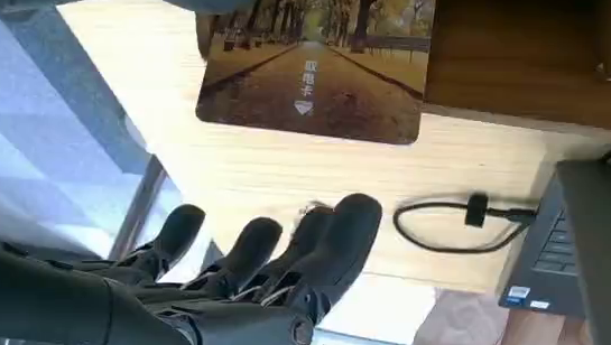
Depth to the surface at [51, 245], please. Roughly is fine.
I'd say 290 cm.

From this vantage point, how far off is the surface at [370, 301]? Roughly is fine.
I'd say 254 cm.

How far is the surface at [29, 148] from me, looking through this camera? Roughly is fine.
196 cm from the camera.

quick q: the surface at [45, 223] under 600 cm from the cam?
Yes

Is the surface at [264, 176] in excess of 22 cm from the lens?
Yes

